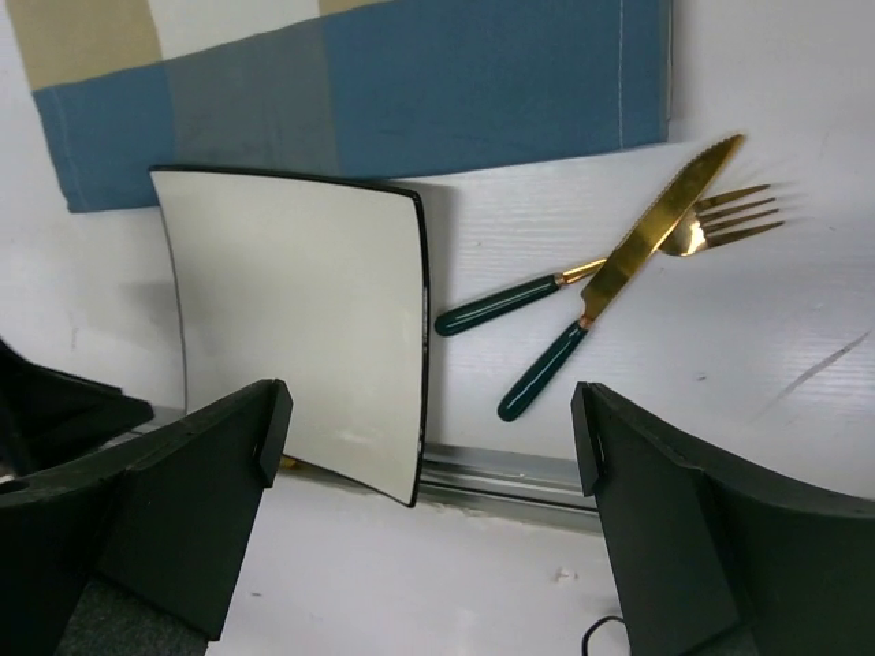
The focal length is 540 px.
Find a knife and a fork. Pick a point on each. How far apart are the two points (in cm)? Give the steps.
Knife: pixel (654, 226), depth ≈ 26.6 cm
Fork: pixel (700, 233), depth ≈ 26.0 cm
Gap across the image ≈ 2.1 cm
Depth gap = 26.6 - 26.0 = 0.6 cm
Distance = sqrt(gap across the image^2 + depth gap^2) = sqrt(2.1^2 + 0.6^2) = 2.2 cm
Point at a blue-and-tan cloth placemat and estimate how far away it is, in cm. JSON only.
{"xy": [330, 88], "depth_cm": 30.8}
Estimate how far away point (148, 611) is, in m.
0.087
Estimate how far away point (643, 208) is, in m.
0.268
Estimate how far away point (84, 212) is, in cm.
44.3
